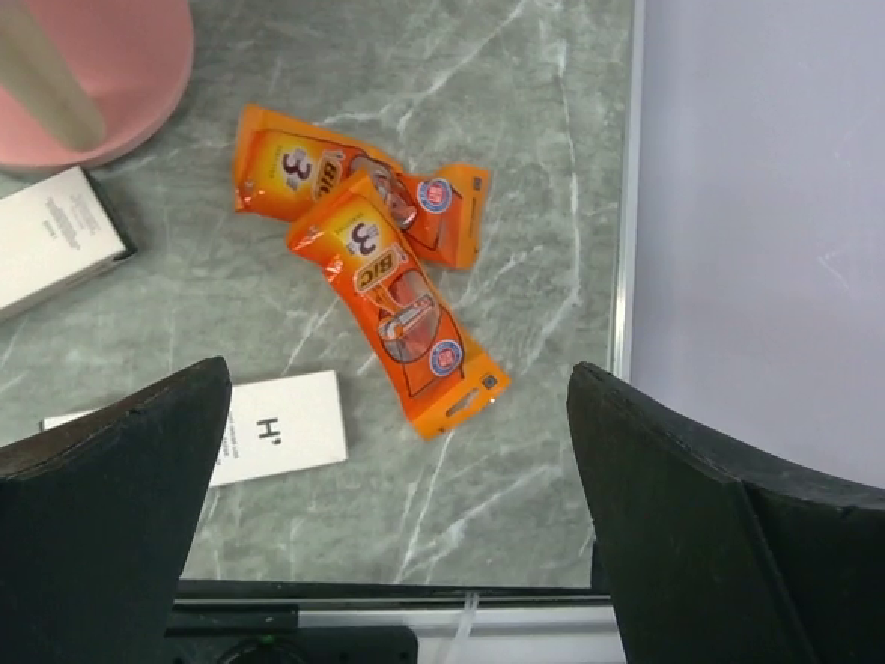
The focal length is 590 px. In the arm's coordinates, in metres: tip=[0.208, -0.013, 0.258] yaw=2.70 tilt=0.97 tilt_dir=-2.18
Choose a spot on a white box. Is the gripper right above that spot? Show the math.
White box: at (50, 235)
Where the gripper would land: (319, 355)
Offset right in the image ≈ -0.156 m
Offset up in the image ≈ 0.069 m
Image right, in the arm's axes = (cos(yaw), sin(yaw)) = (cos(2.70), sin(2.70)) = (-0.904, 0.427)
Image up, in the arm's axes = (-sin(yaw), cos(yaw)) = (-0.427, -0.904)
Move = offset right · image right + offset up · image up = -0.156 · (-0.904, 0.427) + 0.069 · (-0.427, -0.904) = (0.112, -0.129) m
Target = tip + move = (0.208, -0.013) + (0.112, -0.129) = (0.320, -0.142) m
Length of the move = √(0.112² + (-0.129)²) = 0.171 m
Lined up (within 0.02 m)? 0.171 ≥ 0.02, so no
